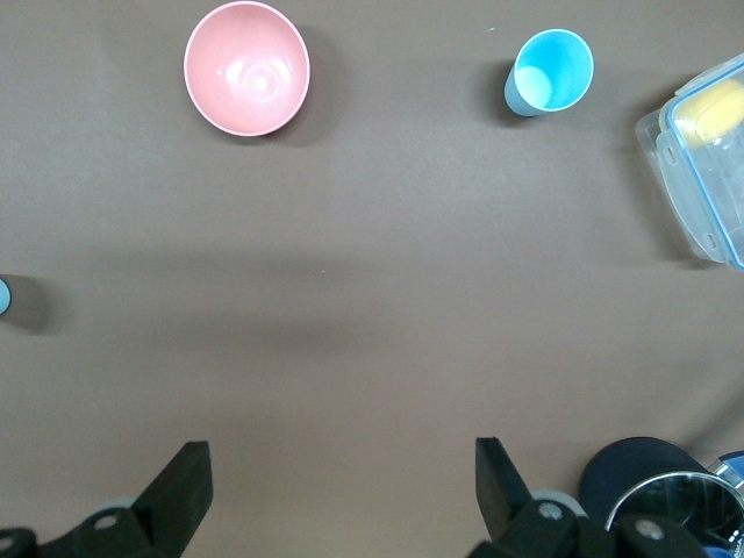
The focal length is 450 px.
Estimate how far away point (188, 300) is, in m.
0.565
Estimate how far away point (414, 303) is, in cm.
55.7
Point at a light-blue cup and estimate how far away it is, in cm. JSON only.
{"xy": [551, 74], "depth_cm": 49.4}
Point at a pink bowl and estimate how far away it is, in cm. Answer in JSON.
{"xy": [247, 61], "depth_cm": 50.5}
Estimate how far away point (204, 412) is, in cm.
59.0
